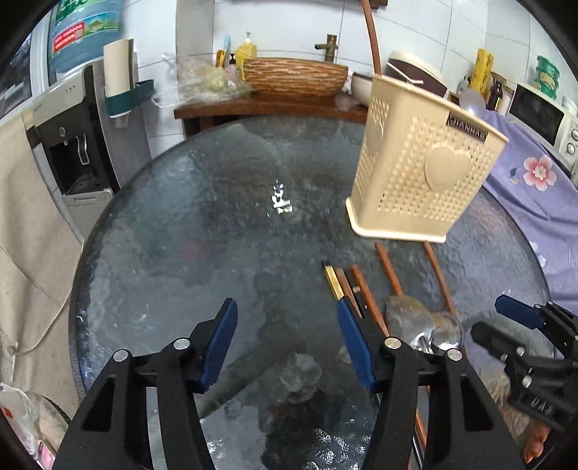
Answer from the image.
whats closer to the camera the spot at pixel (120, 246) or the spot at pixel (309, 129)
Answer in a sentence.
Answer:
The spot at pixel (120, 246) is nearer the lens.
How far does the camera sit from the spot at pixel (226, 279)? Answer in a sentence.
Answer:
The camera is 18.3 cm from the spot at pixel (226, 279).
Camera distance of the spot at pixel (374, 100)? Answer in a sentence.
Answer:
The spot at pixel (374, 100) sits about 16.0 cm away.
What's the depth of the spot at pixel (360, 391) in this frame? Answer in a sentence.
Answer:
The camera is 12.8 cm from the spot at pixel (360, 391).
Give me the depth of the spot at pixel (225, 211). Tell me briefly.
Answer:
Maybe 23.9 cm.
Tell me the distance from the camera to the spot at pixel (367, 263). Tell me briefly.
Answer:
About 20.5 cm from the camera.
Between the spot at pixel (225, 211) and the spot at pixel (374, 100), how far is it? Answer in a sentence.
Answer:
The distance is about 19.2 cm.
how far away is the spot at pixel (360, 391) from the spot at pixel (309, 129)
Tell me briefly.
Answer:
Somewhere around 46.5 cm.
